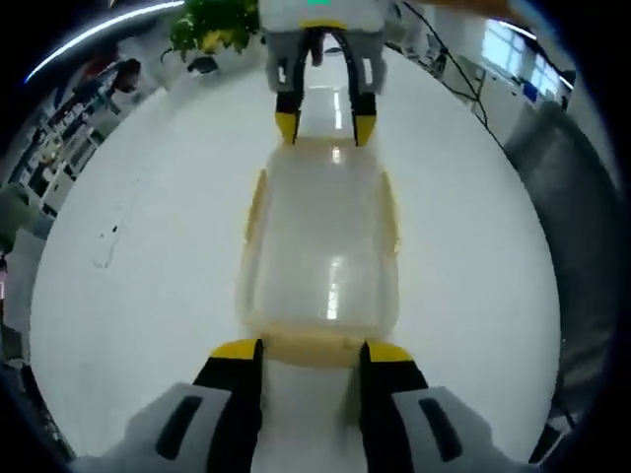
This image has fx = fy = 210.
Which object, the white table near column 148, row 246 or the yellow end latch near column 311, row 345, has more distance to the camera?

It would be the white table.

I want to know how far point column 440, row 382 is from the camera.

Depth: 102 millimetres.

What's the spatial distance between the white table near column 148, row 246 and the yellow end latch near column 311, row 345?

Somewhere around 188 millimetres.

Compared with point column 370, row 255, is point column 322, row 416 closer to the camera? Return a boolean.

true

